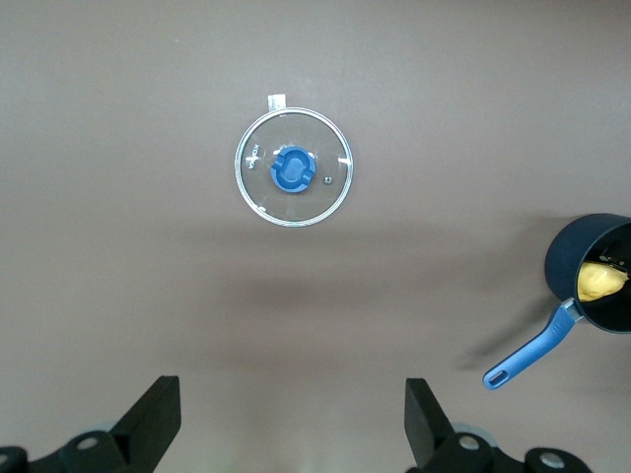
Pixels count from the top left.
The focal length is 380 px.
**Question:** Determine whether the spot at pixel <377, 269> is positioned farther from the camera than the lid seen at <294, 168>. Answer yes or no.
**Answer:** Yes.

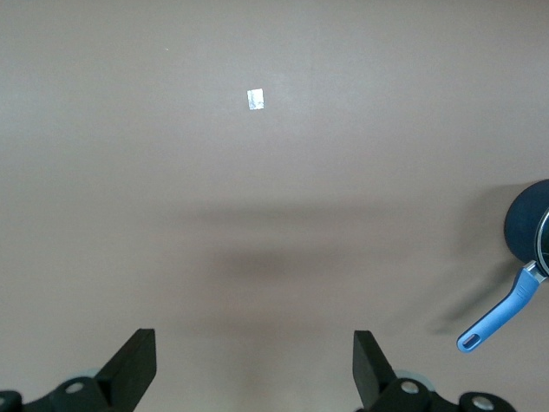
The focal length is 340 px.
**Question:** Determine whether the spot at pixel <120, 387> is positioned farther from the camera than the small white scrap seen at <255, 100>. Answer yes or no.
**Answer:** No.

